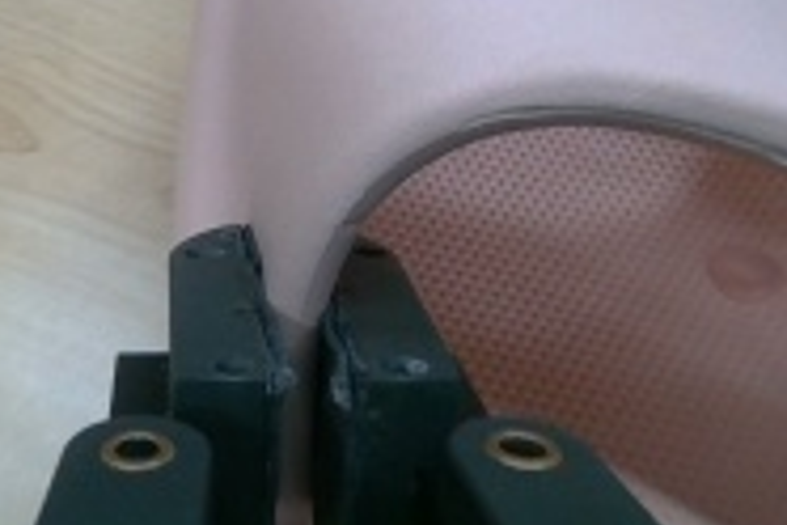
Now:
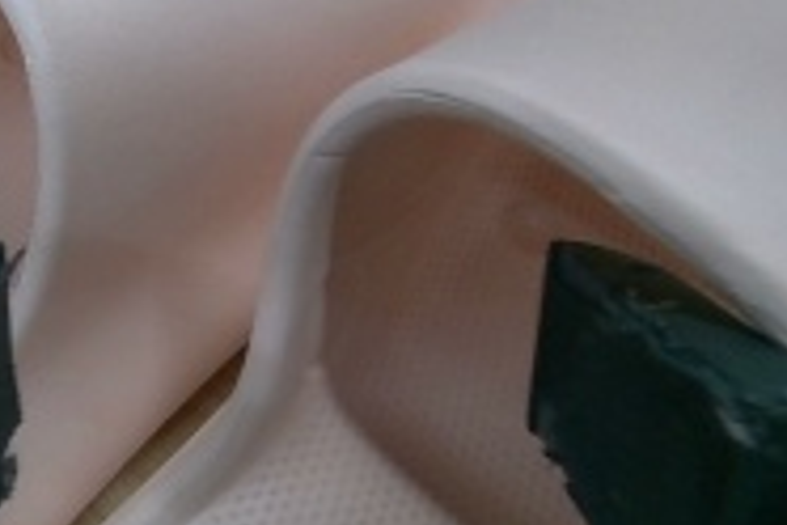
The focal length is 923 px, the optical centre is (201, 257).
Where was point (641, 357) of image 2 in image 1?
on the gripper
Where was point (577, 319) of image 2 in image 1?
on the gripper
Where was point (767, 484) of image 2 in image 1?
on the gripper
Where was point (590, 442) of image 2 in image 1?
on the gripper
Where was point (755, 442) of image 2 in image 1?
on the gripper
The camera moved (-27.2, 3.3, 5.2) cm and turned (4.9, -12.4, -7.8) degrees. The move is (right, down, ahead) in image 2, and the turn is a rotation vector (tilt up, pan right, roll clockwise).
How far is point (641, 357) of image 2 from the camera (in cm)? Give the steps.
Same point in image 1: it moves with the camera, so can't triangulate
Depth by eye ~ 7.6 cm
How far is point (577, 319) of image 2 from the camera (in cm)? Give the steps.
Same point in image 1: it moves with the camera, so can't triangulate
Depth by eye ~ 8.7 cm
